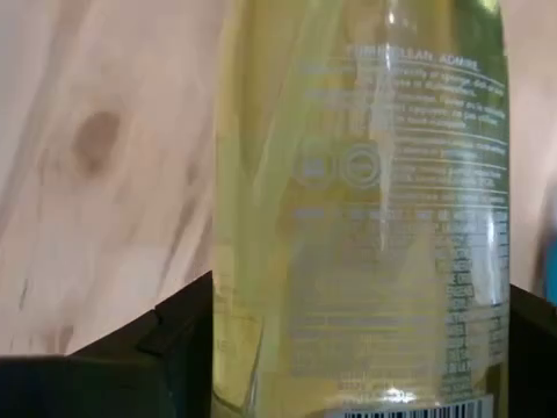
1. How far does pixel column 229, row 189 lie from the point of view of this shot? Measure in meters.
0.066 meters
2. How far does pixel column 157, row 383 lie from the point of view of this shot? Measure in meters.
0.058 meters
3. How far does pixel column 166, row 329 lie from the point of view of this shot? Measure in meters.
0.067 meters
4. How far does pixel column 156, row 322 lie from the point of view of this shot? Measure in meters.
0.070 meters
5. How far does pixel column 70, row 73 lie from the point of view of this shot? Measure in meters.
0.192 meters
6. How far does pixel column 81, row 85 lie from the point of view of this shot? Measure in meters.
0.193 meters
